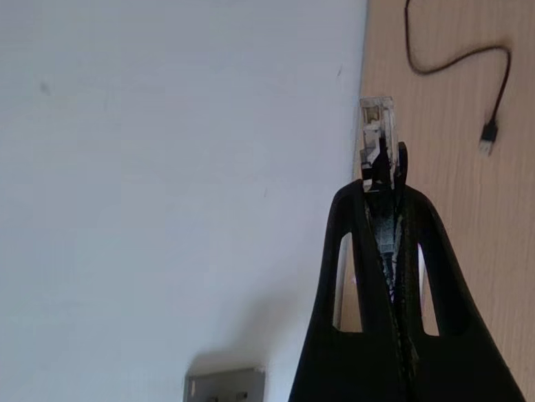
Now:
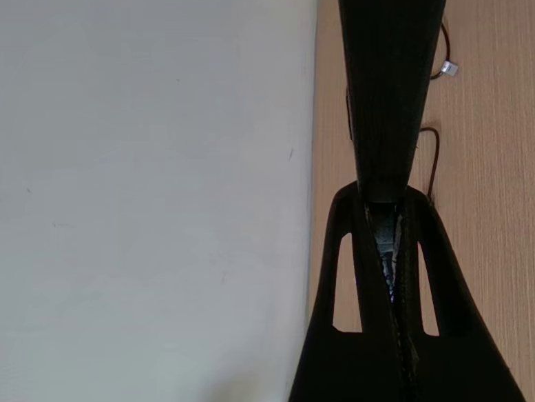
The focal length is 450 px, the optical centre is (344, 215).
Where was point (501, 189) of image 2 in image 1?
out of view
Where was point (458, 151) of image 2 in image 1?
[531, 73]
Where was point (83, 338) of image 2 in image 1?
[130, 241]
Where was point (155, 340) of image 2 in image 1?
[198, 251]
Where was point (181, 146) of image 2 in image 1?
[230, 52]
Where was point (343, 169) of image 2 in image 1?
[396, 91]
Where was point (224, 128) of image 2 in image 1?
[274, 38]
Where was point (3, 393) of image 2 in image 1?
[55, 287]
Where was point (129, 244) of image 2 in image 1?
[176, 151]
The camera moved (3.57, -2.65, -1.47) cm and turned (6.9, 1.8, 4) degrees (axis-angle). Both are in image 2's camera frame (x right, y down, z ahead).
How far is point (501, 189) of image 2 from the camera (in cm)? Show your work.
Same point in image 1: out of view, so can't triangulate
Estimated depth ≈ 38.4 cm
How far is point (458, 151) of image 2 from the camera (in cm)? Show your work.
Same point in image 1: (531, 73)
Lens distortion: small
With the camera's turn undone = (531, 73) rotated by (-6.9, -1.8, -4) degrees = (501, 120)
Shift in x = 501 - 458 = 43 px
Pixels from centre = 501 - 344 = 157 px
Depth = (focal length · move right - pixels from centre · move ahead) / shift = (450 · 3.57 - 157 · (-1.47)) / 43 = (1606.5 - (-230.79)) / 43 = 1837.29 / 43 = 42.7 cm
